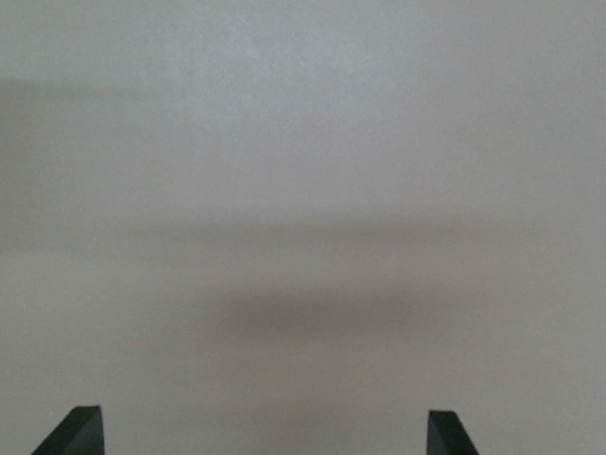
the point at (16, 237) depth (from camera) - 58 cm
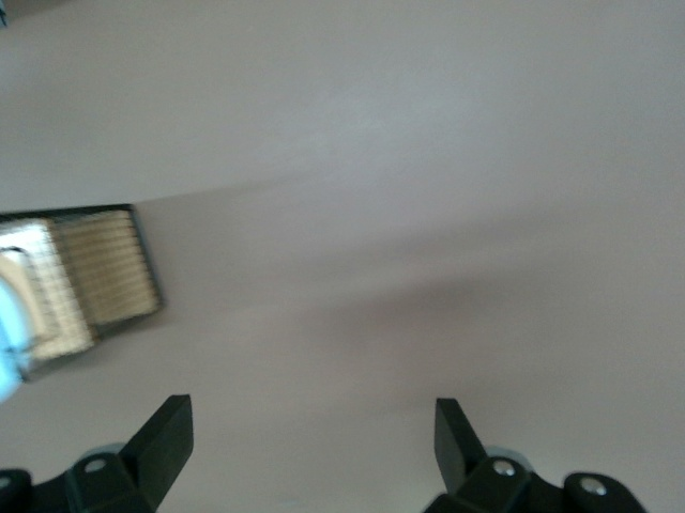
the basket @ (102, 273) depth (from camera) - 53 cm
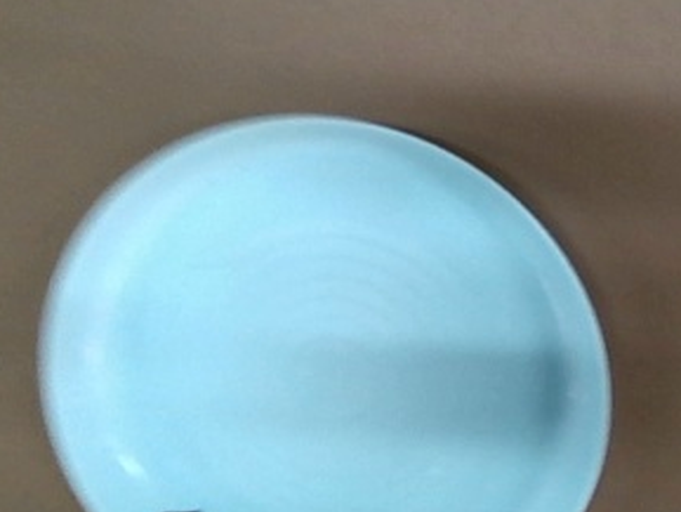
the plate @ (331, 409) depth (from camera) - 32 cm
